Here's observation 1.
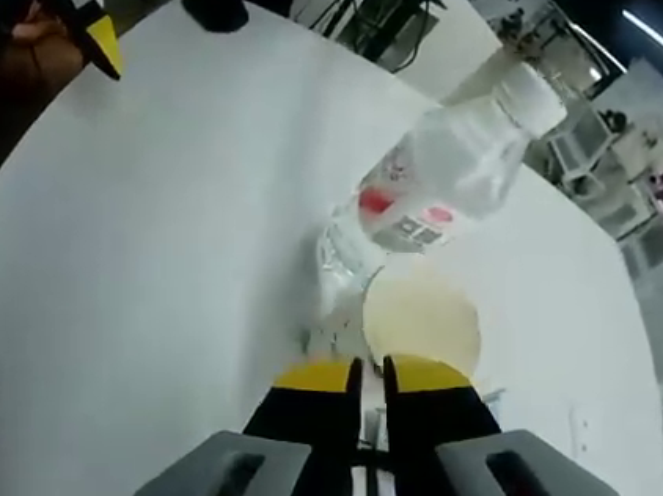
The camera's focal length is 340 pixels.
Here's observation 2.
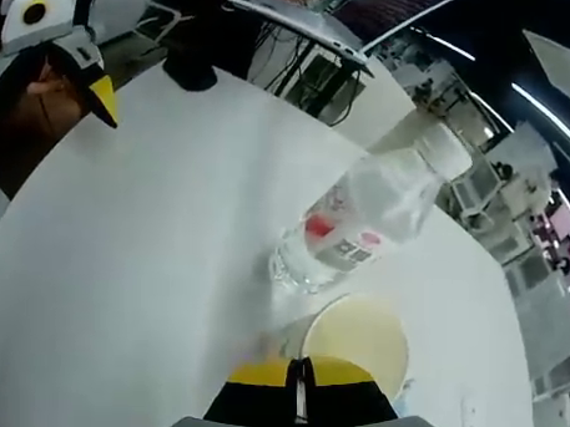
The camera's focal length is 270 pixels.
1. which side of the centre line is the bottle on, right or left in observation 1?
right
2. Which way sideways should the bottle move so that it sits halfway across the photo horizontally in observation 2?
left
